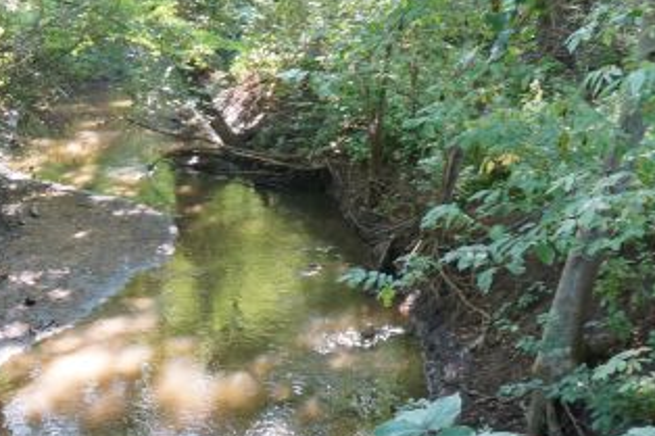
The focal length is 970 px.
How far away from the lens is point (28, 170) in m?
14.8

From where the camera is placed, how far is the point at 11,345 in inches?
378

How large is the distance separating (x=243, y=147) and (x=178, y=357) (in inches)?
297

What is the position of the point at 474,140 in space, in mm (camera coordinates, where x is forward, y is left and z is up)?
(5950, -861, 457)

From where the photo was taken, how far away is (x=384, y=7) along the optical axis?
729 cm

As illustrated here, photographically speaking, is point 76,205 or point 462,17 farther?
point 76,205

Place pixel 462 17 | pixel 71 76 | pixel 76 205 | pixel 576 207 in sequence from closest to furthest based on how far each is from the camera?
1. pixel 576 207
2. pixel 462 17
3. pixel 71 76
4. pixel 76 205

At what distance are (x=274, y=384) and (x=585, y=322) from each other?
305 centimetres

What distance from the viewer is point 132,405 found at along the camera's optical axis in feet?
28.2

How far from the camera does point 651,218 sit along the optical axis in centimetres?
472

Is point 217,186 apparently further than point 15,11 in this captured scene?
Yes

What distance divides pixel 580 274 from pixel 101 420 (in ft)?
13.8

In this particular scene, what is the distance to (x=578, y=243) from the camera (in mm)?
5127

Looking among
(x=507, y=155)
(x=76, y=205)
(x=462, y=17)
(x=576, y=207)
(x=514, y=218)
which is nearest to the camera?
(x=576, y=207)

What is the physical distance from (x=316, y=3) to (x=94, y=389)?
5268 millimetres

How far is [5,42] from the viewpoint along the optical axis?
36.0ft

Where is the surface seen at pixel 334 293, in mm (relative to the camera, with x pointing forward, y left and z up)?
(11526, -71, -891)

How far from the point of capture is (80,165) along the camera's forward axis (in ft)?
53.6

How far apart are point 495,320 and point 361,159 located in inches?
198

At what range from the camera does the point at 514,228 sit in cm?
923

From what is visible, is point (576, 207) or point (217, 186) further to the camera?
point (217, 186)

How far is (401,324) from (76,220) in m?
5.33

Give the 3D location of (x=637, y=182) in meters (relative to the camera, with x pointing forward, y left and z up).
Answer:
(4.61, -1.39, 0.16)
